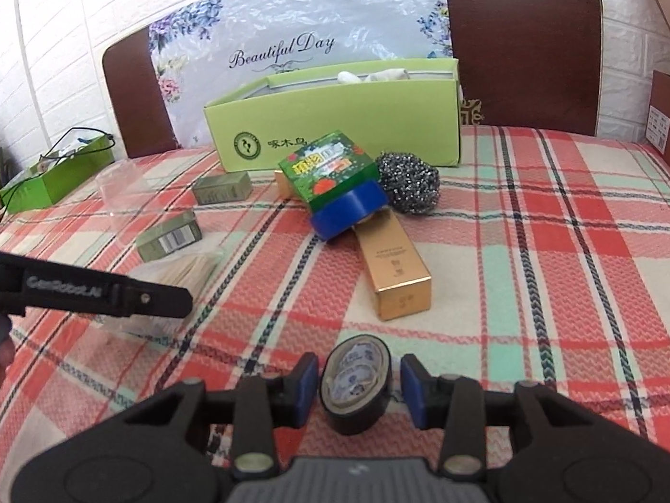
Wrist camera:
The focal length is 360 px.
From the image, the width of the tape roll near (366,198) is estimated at 0.8 inches.
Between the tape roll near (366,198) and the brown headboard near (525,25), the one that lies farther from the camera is the brown headboard.
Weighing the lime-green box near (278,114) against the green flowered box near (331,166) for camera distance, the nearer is the green flowered box.
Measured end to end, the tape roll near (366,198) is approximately 2.1 inches.
